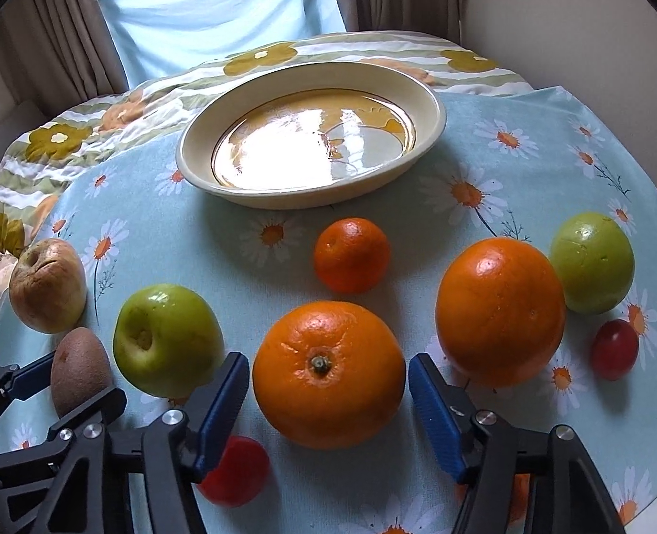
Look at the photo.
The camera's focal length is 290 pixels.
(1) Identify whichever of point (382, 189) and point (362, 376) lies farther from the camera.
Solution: point (382, 189)
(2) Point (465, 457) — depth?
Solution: 5.8 centimeters
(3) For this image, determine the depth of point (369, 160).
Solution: 18.9 centimeters
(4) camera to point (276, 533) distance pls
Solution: 8.8 centimeters
